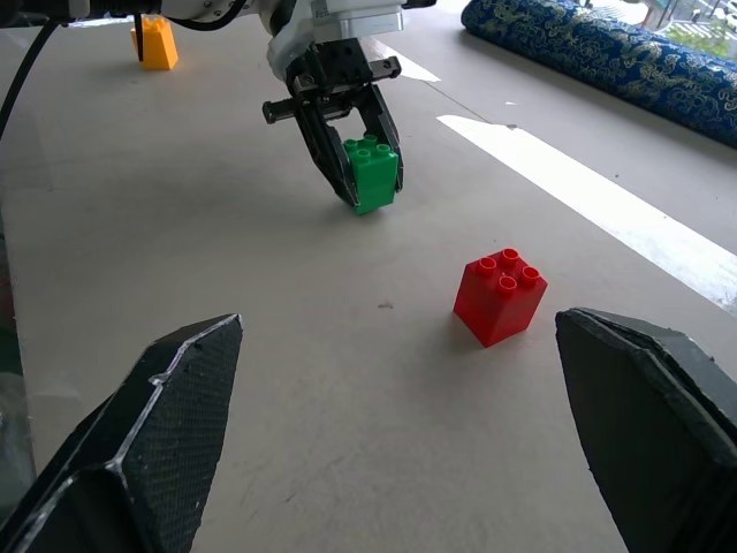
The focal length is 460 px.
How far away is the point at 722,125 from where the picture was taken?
372 mm

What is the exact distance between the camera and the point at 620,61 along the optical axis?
425 millimetres

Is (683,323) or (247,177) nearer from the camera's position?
(683,323)

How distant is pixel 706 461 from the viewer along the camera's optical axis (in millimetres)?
57

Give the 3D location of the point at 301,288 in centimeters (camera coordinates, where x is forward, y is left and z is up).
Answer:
(25.4, 3.5, -0.5)

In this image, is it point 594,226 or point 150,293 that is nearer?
point 150,293

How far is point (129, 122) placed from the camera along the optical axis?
0.38m

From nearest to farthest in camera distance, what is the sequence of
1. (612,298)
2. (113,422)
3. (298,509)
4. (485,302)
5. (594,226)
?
(113,422)
(298,509)
(485,302)
(612,298)
(594,226)

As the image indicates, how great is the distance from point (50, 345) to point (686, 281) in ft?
1.15

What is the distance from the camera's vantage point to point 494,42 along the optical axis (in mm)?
530

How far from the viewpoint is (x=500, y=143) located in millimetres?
371

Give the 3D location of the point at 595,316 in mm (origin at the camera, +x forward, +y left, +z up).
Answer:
(87, -45, -7)

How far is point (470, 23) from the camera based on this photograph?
541 mm

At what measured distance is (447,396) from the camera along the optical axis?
21.0 cm

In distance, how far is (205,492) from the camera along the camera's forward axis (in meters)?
0.08

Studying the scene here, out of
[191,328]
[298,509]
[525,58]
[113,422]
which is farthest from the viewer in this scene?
[525,58]

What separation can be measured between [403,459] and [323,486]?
3.5 cm

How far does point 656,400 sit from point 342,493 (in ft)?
0.47

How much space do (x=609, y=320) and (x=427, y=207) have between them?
23.1cm

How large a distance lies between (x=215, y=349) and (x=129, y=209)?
255 mm

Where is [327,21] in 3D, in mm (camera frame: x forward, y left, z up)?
(224, 18, 129)

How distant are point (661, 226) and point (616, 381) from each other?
10.97 inches
